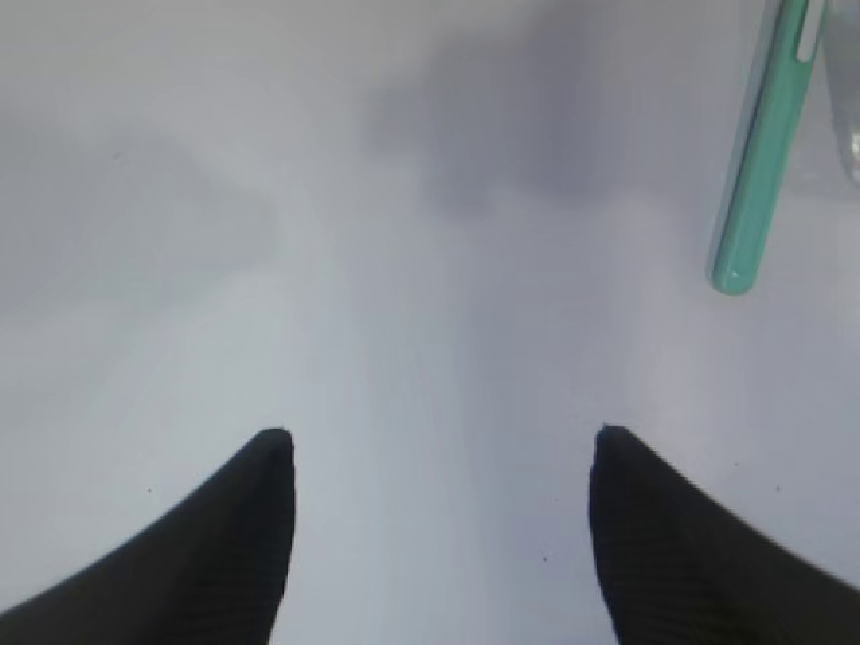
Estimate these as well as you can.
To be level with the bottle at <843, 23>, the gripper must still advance 188 mm.
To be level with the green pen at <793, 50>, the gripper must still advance 172 mm.
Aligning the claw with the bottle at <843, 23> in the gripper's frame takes 160 mm right and 84 mm up.
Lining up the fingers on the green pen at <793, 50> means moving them 134 mm right and 74 mm up.
